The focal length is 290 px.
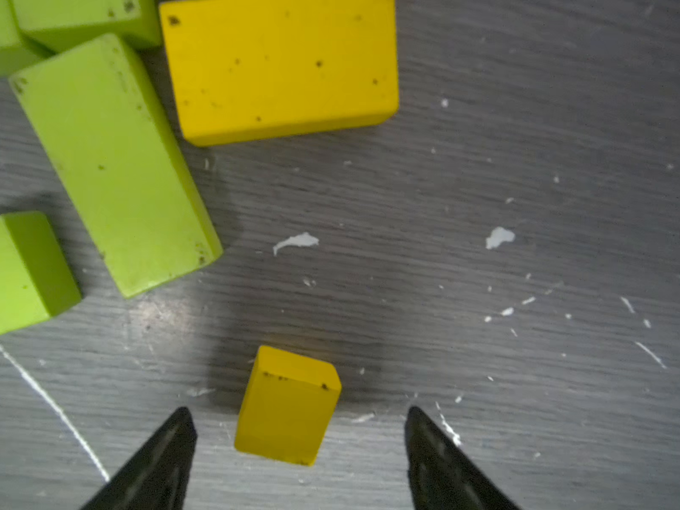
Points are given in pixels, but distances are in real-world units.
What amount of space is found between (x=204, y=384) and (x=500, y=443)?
12.6 cm

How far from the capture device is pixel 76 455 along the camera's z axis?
97mm

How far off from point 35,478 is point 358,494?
12.8 cm

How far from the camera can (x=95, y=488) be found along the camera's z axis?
10.0 centimetres

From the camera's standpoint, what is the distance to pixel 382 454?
0.12 metres

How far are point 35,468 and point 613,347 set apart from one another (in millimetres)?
233

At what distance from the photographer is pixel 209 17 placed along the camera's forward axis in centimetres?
6.8

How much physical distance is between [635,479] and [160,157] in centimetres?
23.1

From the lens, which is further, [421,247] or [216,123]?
[421,247]

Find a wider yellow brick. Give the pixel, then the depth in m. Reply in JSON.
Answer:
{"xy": [281, 71], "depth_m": 0.075}

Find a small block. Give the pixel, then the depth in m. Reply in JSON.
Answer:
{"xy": [288, 405], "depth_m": 0.093}

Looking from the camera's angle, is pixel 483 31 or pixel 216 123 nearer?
pixel 216 123

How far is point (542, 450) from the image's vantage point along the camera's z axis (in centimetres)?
13.5

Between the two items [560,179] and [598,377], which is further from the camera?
[598,377]

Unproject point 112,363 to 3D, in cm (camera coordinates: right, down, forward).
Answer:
(-8.2, 3.6, 9.3)

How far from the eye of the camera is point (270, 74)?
0.243 feet

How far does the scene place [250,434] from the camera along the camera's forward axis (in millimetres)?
93

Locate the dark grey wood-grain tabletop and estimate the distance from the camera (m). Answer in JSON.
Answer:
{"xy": [529, 199], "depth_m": 0.111}

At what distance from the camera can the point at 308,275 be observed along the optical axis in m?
0.10

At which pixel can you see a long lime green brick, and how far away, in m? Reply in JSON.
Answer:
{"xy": [114, 162], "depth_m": 0.071}

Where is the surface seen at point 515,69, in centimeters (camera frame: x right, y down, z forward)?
(5.6, -5.6, 10.1)
